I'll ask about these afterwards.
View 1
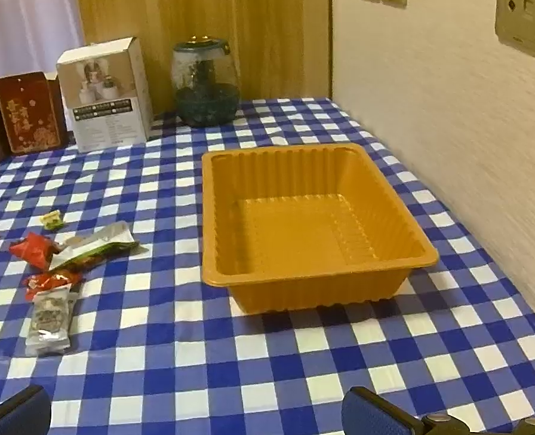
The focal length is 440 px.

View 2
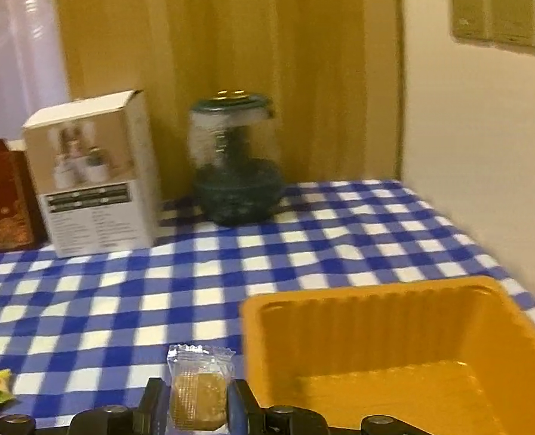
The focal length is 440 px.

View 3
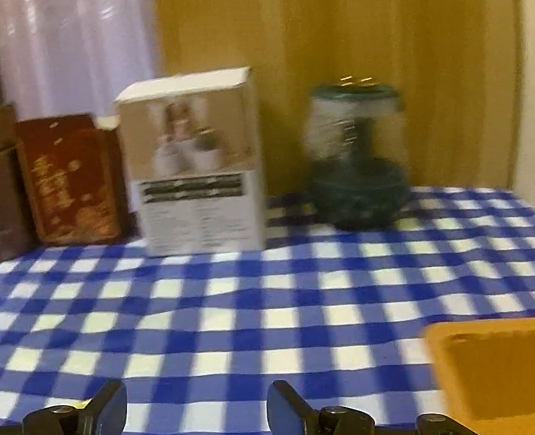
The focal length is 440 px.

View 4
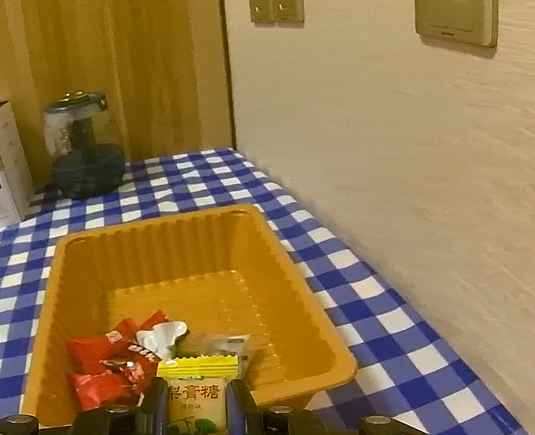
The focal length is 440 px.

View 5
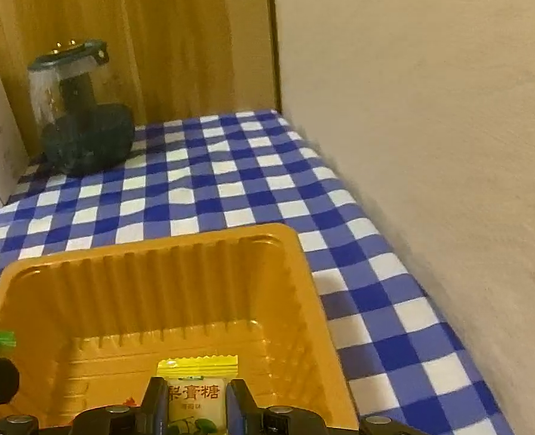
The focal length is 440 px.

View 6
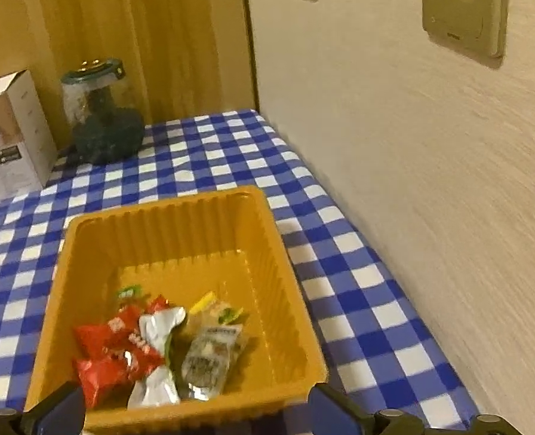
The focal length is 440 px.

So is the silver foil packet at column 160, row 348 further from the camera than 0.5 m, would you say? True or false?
False
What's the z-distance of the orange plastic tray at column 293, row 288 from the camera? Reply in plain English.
Roughly 0.354 m from the viewpoint.
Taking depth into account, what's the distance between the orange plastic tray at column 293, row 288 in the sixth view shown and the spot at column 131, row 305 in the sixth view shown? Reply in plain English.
approx 0.156 m
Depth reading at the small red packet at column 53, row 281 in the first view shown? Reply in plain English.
Around 0.447 m.
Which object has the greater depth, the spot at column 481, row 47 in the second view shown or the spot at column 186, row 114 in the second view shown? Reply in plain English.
The spot at column 186, row 114 in the second view shown is farther.
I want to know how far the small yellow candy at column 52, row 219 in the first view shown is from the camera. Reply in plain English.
0.570 m, roughly.
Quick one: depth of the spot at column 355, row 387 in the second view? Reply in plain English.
It's roughly 0.323 m from the lens.
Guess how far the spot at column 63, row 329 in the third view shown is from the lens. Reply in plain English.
The camera is 0.371 m from the spot at column 63, row 329 in the third view shown.
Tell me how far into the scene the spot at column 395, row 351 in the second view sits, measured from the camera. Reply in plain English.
0.337 m or so.
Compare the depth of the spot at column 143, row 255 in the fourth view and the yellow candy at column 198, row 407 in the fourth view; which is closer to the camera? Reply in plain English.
The closer one is the yellow candy at column 198, row 407 in the fourth view.
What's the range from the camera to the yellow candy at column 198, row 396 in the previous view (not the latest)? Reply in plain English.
Approximately 0.130 m.
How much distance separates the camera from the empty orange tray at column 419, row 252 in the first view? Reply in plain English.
Its depth is about 0.410 m.
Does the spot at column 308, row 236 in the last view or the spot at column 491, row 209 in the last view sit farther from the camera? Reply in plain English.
The more distant is the spot at column 308, row 236 in the last view.
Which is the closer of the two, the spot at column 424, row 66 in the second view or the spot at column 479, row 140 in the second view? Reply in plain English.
The closer one is the spot at column 479, row 140 in the second view.
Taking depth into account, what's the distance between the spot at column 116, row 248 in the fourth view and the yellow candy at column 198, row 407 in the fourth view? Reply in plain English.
They're about 0.350 m apart.
